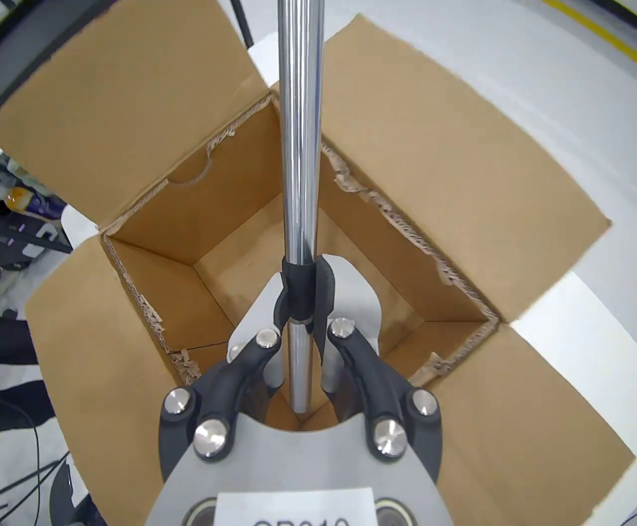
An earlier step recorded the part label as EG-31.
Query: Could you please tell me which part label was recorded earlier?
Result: The part label recorded earlier was EG-31.
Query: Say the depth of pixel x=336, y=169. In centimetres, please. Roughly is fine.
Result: 23 centimeters.
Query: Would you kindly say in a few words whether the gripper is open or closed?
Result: Closed around an object
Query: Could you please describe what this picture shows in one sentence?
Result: A gripper holds a shiny metal rod upright over an open, empty cardboard box on a pale surface.
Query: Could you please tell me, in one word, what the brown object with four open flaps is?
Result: Box
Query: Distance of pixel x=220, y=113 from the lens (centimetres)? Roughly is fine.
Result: 23 centimeters.
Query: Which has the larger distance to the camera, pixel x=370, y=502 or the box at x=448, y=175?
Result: The box at x=448, y=175.
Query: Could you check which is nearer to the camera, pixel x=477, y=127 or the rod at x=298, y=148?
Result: The rod at x=298, y=148.
